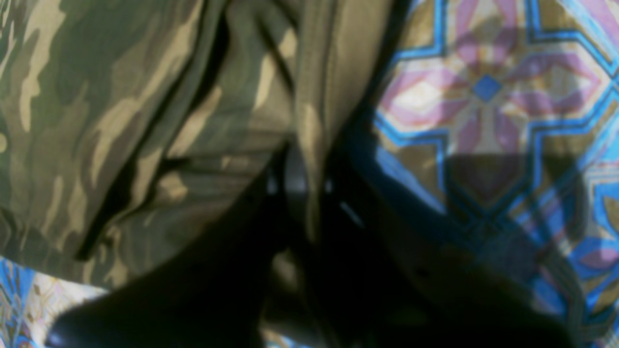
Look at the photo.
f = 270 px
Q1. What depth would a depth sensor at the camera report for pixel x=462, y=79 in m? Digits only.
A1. 0.095

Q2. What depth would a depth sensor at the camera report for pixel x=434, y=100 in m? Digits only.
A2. 0.098

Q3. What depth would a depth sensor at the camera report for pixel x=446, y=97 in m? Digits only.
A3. 0.097

